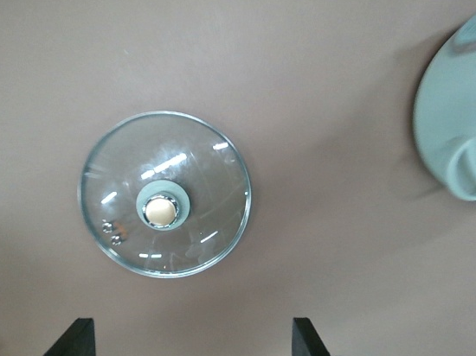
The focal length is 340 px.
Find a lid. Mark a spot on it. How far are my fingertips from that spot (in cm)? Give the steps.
Where the fingertips would meet: at (194, 325), depth ≈ 16.4 cm
Lid: at (164, 193), depth ≈ 43.9 cm
Ahead = object depth - fingertip depth = 43.9 - 16.4 = 27.5 cm
Right of the fingertips ≈ -5.6 cm
Down from the fingertips ≈ -7.0 cm
Straight-line distance = √(ahead² + right² + down²) = √(27.5² + (-5.6)² + (-7.0)²) = 28.9 cm
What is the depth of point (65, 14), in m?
0.412
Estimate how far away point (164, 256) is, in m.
0.498
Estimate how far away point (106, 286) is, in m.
0.508
